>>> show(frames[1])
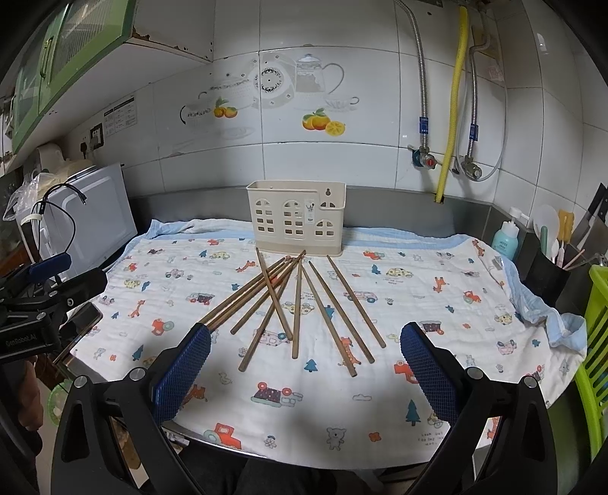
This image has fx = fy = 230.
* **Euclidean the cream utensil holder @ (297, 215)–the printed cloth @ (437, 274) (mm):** 309
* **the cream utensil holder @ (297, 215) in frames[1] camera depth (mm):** 451
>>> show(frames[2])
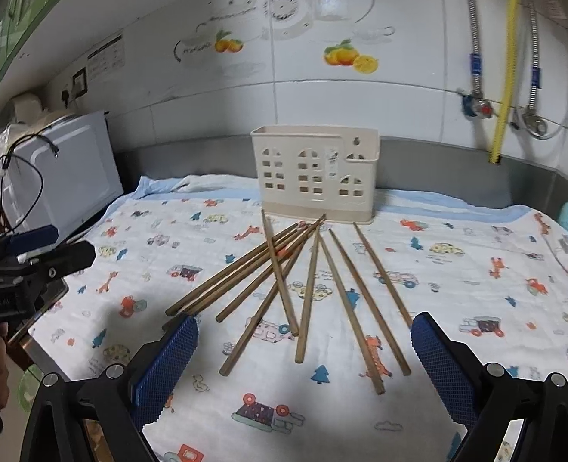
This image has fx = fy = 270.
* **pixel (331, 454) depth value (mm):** 143
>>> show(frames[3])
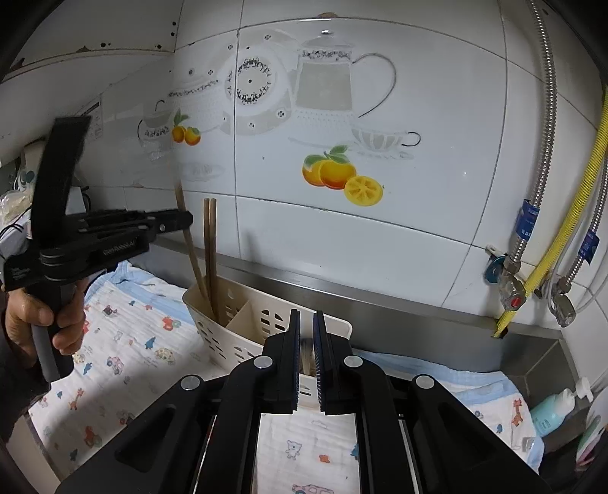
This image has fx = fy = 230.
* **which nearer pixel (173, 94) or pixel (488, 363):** pixel (173, 94)
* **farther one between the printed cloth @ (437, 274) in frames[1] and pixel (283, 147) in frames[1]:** pixel (283, 147) in frames[1]
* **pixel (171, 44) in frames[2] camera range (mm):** 457
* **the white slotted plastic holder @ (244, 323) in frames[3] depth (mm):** 287
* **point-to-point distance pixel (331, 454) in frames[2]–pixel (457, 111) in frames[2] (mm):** 558
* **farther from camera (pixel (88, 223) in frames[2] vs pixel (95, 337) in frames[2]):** pixel (88, 223) in frames[2]
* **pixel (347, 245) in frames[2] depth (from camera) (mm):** 366
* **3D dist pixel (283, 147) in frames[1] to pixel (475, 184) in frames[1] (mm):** 532
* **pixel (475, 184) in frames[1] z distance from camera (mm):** 493
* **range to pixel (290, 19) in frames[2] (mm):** 386
